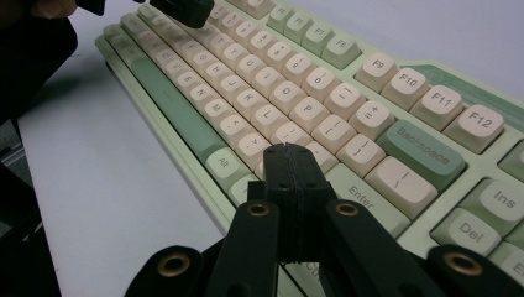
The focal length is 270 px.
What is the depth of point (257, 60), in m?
0.182
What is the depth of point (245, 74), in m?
0.181
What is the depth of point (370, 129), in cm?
13.7
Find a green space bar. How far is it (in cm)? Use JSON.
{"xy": [200, 137], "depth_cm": 16.0}
